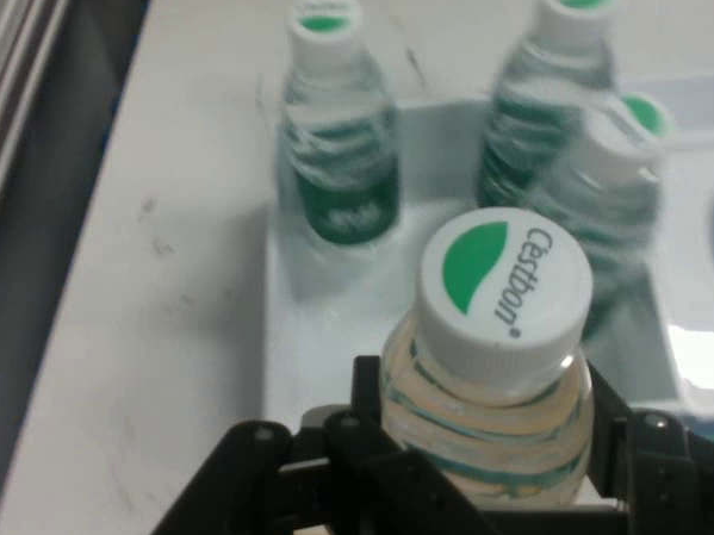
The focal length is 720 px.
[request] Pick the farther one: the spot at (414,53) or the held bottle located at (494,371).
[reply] the spot at (414,53)
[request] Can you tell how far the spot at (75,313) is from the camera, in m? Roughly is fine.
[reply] 0.47 meters
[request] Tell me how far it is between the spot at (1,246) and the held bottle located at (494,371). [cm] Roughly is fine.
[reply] 49 centimeters
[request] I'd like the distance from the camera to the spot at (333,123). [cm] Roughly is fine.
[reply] 34 centimeters
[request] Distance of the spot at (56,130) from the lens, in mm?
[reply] 609 millimeters
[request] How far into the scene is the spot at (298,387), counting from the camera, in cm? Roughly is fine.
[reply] 42 centimeters
